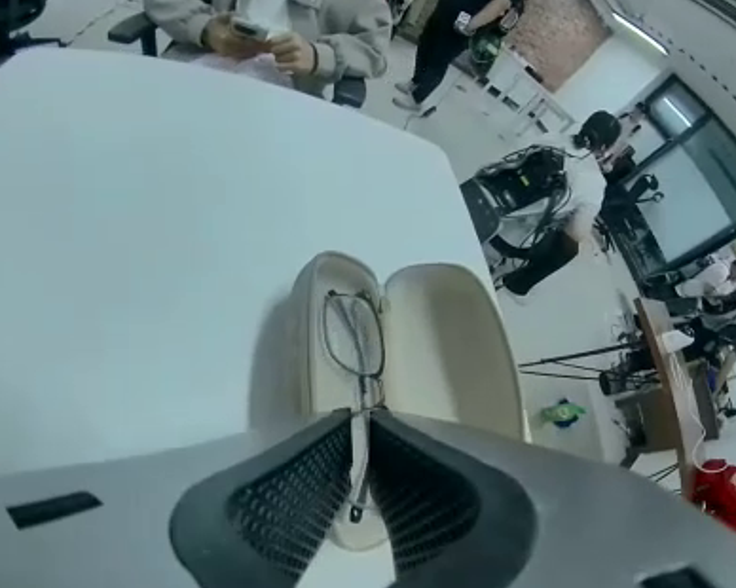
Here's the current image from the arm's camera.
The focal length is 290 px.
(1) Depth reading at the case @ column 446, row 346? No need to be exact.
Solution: 22 centimeters
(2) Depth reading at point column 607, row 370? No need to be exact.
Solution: 186 centimeters
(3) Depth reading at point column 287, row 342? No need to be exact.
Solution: 18 centimeters
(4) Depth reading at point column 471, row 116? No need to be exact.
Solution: 303 centimeters
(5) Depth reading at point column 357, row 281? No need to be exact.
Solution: 20 centimeters
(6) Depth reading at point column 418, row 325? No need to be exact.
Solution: 22 centimeters
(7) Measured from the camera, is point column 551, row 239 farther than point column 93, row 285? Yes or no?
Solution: Yes
